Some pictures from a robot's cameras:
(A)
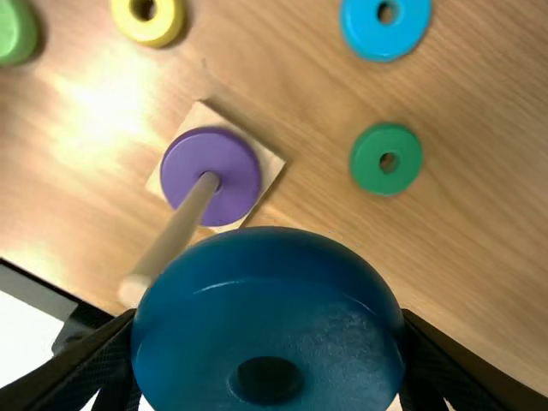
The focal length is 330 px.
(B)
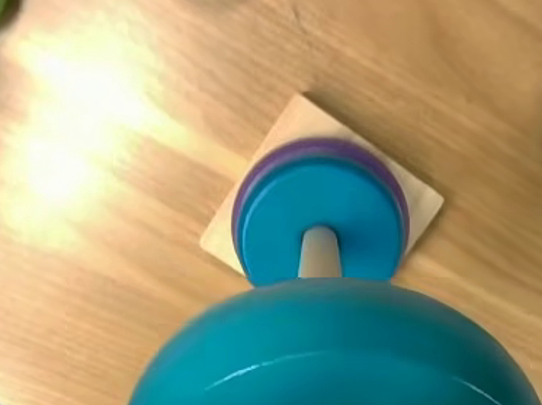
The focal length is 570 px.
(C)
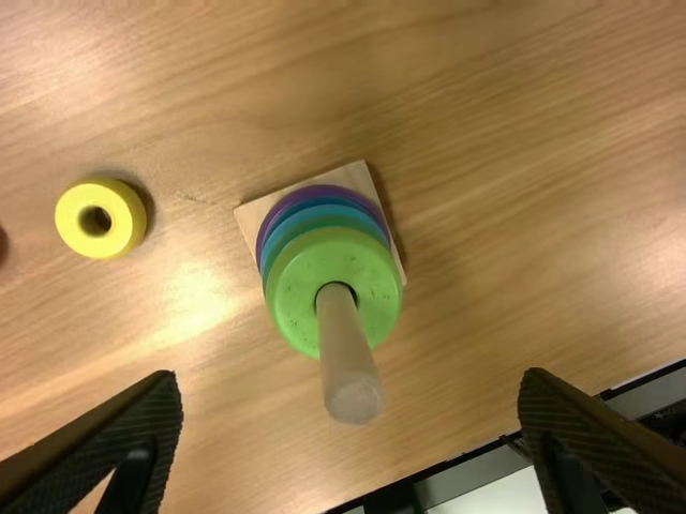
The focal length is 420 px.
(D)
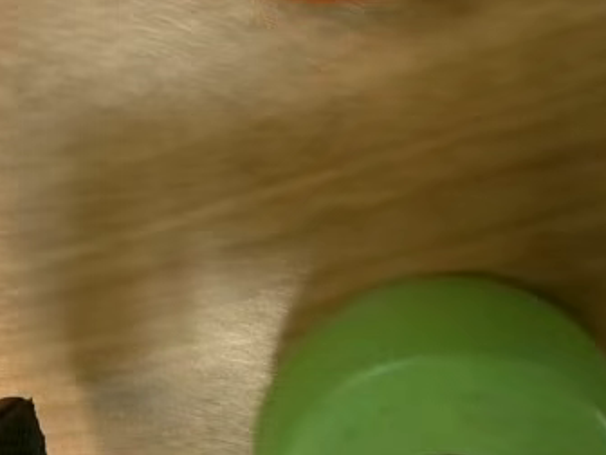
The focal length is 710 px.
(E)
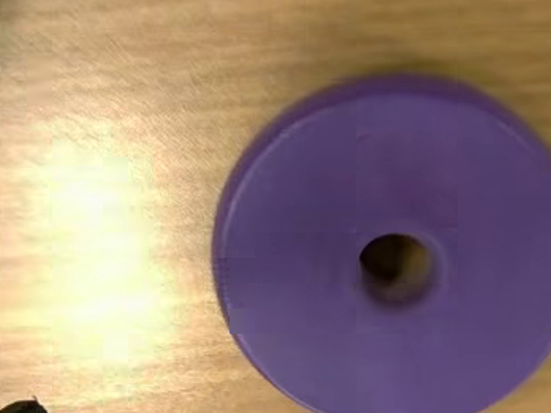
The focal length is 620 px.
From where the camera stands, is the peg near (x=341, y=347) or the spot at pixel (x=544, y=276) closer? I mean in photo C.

the peg near (x=341, y=347)

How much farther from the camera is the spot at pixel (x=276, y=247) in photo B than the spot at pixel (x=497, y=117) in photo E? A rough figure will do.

107 mm

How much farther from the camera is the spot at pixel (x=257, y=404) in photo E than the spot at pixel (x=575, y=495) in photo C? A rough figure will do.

93 mm

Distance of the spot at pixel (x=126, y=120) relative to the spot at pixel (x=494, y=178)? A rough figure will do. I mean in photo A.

around 319 mm

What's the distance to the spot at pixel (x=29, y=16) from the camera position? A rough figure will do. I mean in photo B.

around 274 mm

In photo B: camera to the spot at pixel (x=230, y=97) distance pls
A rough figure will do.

around 273 mm

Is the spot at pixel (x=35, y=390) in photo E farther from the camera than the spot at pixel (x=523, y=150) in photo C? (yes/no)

no

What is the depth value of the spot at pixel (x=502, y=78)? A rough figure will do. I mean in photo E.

around 129 mm

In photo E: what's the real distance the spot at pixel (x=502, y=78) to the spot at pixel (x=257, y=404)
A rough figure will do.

around 99 mm

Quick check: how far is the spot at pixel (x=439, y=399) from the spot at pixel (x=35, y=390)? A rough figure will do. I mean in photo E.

around 104 mm

